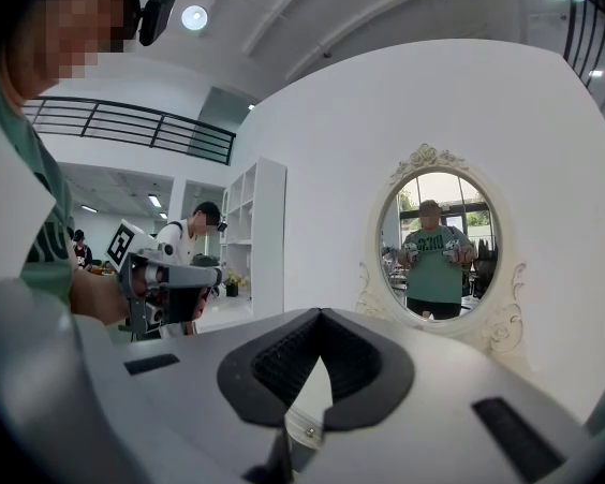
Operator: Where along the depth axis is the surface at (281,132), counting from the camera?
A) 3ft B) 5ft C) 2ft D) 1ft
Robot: B
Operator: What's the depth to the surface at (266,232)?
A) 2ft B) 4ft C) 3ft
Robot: B
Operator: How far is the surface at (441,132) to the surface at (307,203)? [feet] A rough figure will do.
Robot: 3ft
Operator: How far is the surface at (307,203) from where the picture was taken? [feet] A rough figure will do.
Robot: 4ft
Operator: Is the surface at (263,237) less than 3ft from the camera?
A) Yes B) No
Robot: B
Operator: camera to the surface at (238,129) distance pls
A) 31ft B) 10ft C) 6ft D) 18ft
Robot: B
